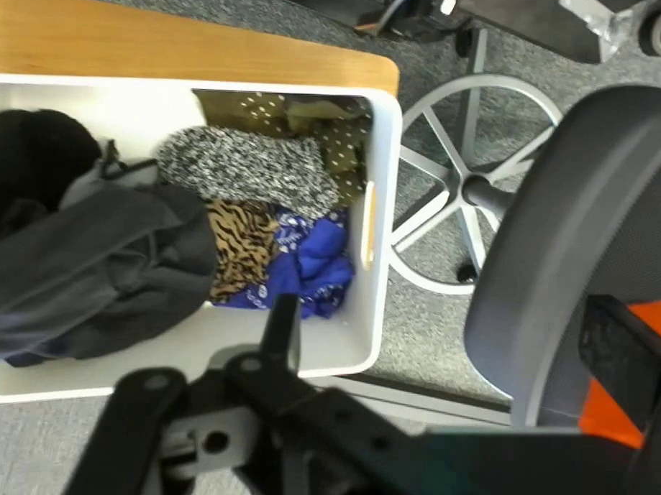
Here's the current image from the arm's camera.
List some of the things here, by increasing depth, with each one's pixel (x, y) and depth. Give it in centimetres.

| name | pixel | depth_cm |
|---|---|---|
| olive polka dot cloth | [340, 127] | 54.7 |
| black and white knit cloth | [230, 164] | 57.6 |
| tiger print cloth | [244, 231] | 60.9 |
| blue bandana | [311, 263] | 61.1 |

